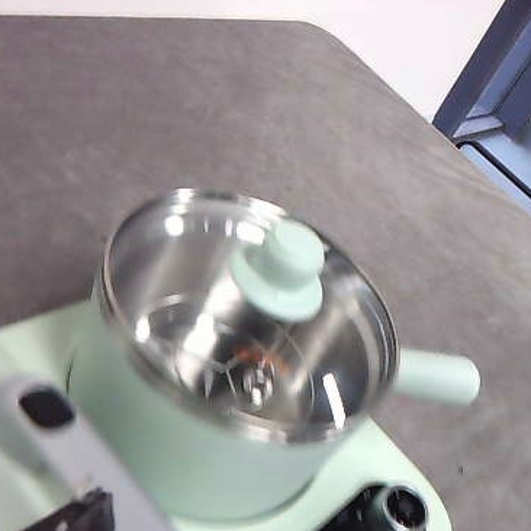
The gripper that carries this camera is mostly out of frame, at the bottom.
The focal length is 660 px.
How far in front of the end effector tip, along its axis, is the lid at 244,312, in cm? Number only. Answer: 19.3
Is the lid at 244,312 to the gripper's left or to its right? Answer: left
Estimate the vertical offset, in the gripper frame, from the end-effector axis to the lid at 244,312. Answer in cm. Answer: down: 2.2
